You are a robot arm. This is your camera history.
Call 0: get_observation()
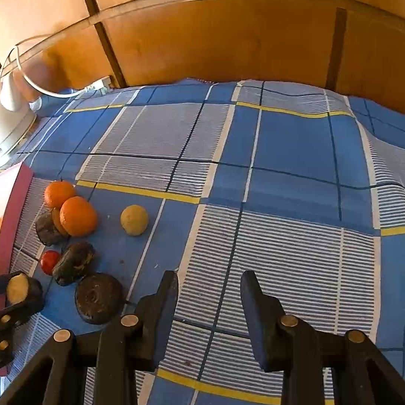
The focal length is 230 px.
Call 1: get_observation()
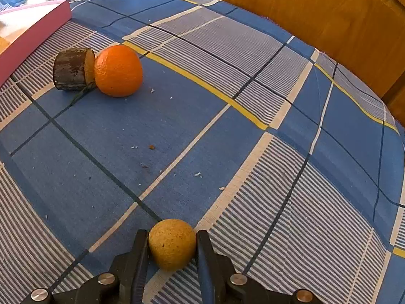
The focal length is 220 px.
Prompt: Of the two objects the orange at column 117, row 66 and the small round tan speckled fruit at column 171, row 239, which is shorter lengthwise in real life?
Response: The small round tan speckled fruit

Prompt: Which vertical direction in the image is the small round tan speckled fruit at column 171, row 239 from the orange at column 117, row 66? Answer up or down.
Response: Down

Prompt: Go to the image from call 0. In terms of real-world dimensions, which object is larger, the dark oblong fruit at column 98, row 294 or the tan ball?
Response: The dark oblong fruit

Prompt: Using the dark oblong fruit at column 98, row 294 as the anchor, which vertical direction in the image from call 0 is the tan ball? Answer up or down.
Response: Up

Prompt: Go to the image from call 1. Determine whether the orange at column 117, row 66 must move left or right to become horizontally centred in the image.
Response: Right

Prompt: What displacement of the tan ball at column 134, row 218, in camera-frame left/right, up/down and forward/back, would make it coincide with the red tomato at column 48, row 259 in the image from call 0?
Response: Left by 0.091 m, down by 0.040 m, back by 0.015 m

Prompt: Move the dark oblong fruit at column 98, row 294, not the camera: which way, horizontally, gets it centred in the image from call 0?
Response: Right

